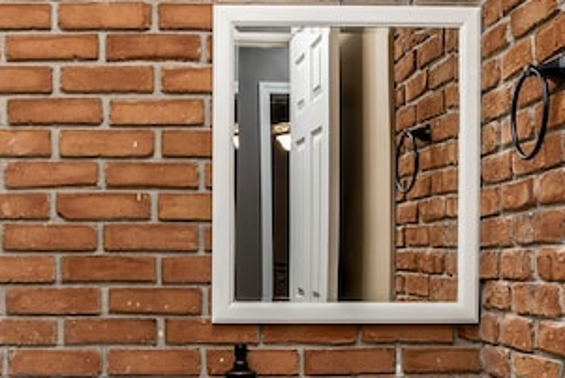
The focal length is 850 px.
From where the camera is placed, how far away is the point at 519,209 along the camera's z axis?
1.73 m

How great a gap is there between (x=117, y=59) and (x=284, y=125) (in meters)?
0.40

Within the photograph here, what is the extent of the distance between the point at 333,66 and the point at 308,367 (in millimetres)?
674

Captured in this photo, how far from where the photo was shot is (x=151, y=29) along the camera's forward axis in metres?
1.92

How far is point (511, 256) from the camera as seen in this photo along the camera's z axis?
1766 mm

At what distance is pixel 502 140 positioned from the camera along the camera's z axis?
1839 millimetres

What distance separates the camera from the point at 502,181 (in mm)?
1826

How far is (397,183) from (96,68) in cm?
72

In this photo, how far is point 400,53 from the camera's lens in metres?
1.98

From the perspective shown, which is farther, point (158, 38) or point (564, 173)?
point (158, 38)

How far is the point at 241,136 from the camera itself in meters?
1.91

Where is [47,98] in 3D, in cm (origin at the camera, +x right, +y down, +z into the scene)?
(-52, -20, 188)

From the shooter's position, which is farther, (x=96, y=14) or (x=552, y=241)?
(x=96, y=14)

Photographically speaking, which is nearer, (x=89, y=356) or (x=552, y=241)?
(x=552, y=241)

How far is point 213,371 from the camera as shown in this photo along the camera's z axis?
6.15 feet

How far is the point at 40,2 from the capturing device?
1.89m

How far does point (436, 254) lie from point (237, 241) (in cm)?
45

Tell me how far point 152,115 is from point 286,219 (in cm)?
38

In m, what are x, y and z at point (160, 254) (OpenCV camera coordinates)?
(-0.27, 0.15, 1.88)

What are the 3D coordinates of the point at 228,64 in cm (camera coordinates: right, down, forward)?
(-12, -27, 191)

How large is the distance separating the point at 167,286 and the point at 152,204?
0.19 m
